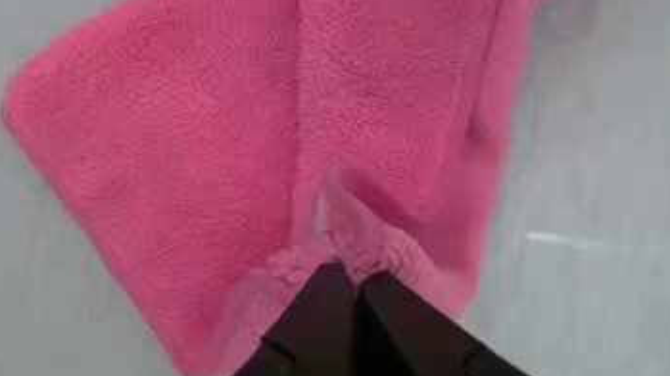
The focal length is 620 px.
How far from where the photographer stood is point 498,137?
0.780ft

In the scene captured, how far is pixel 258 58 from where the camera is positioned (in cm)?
24.3

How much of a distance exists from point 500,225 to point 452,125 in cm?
4.6

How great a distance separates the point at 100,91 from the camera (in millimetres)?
237

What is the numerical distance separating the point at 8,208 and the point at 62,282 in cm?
3.8

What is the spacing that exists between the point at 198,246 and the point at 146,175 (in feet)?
0.11

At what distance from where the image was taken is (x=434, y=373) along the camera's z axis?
0.07 m

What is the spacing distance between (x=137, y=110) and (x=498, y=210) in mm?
147

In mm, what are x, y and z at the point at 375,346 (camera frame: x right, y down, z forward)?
(5, 22, 85)

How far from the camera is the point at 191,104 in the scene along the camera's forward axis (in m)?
0.24

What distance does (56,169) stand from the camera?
23.5 centimetres

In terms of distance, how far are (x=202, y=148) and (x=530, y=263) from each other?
0.14 metres

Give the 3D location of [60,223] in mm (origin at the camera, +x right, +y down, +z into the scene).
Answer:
(-109, 14, 239)

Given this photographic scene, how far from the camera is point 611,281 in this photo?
246 millimetres

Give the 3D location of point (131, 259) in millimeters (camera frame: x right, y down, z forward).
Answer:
(-78, 27, 232)

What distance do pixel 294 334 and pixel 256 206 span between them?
16.3 cm

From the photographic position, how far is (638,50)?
264 millimetres

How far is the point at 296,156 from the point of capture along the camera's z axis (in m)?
0.24
